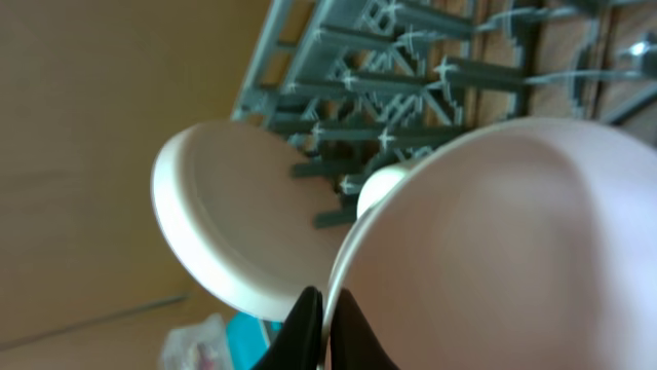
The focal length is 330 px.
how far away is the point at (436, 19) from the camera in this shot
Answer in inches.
It's 7.9 in away.

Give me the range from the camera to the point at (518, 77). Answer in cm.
I'd estimate 20.1 cm.

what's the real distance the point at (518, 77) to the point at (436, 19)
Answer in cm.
It's about 6.1 cm.

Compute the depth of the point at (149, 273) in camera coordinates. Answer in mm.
I'd estimate 848 mm.

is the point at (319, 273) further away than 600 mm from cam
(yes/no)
No.

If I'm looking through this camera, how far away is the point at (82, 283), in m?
0.740 m from the camera.

